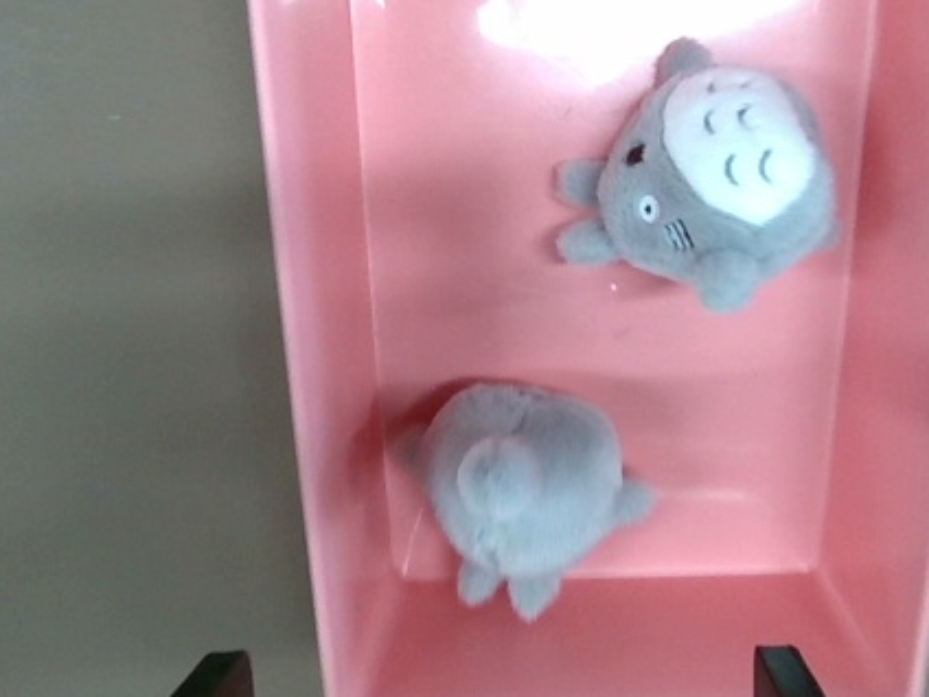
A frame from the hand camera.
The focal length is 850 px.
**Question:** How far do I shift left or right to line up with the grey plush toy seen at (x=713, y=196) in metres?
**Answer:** 0.066 m to the right

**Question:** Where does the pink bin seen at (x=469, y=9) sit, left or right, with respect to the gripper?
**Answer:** left

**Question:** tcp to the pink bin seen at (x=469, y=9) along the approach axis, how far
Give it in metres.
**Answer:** 0.204 m

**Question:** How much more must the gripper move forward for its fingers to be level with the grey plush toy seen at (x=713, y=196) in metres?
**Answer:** 0.144 m

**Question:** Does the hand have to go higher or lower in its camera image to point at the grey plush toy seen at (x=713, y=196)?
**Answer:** up

